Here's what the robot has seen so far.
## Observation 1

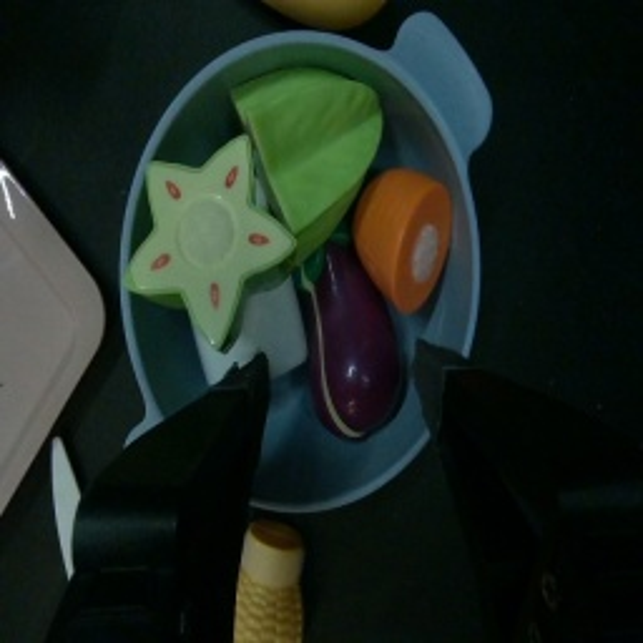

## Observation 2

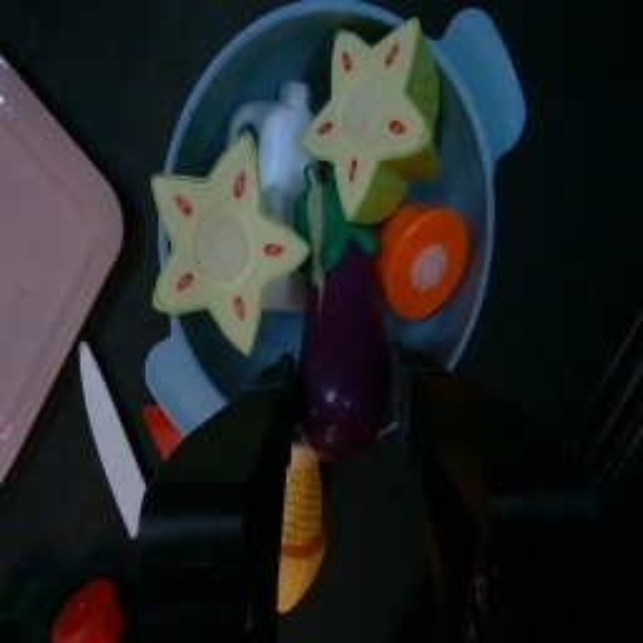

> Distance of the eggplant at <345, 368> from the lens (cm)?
12.6 cm
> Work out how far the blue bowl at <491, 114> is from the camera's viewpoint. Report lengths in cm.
14.0 cm
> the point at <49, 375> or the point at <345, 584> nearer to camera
the point at <49, 375>
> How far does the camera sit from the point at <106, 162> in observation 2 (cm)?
18.3 cm
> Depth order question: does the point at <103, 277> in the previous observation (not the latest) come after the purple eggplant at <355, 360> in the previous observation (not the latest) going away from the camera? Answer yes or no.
yes
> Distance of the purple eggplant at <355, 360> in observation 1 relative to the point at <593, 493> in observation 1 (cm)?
9.6 cm
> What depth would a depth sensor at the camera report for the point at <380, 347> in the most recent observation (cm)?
13.3 cm
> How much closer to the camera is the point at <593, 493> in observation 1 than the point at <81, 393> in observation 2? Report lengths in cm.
12.9 cm
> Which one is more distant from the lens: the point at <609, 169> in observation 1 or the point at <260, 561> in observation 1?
the point at <609, 169> in observation 1
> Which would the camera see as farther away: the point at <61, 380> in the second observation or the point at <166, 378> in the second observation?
the point at <61, 380> in the second observation
